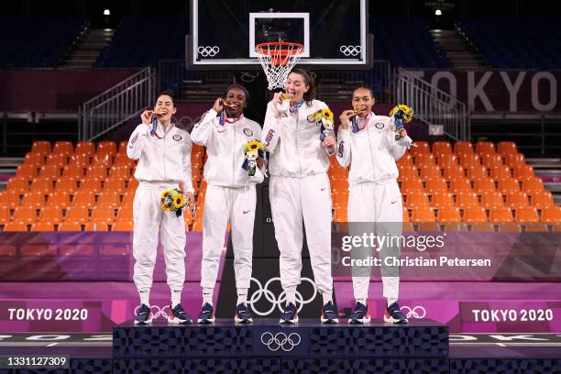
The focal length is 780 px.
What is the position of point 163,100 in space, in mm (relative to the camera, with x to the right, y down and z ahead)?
(-1044, -774, 7004)

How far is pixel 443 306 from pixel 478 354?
2.66 metres

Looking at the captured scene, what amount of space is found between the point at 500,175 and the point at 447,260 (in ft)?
14.5

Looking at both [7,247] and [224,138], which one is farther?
[7,247]

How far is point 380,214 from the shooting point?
668 centimetres

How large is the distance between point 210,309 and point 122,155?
23.8 feet

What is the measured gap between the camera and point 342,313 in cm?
859

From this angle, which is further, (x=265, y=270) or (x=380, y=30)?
(x=380, y=30)

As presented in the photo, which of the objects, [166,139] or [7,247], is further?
[7,247]

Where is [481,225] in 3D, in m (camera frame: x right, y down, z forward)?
(2.47, 0.48, 9.63)

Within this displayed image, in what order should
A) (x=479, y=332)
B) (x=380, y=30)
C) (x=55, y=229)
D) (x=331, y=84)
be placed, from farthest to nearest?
(x=380, y=30) → (x=331, y=84) → (x=55, y=229) → (x=479, y=332)

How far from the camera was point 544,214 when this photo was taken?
11891 mm

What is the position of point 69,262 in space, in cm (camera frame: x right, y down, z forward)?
(-259, 93, 959)

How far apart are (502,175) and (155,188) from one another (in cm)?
802

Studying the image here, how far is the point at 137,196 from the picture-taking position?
6.88 meters

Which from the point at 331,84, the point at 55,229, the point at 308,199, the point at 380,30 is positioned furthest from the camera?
the point at 380,30

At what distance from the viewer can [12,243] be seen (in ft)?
31.4

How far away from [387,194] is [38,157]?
8.94m

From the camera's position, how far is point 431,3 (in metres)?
23.0

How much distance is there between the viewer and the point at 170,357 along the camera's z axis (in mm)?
6309

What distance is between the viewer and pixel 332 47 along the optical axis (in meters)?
7.73

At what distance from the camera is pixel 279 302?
7758mm

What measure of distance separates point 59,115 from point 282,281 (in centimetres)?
1123
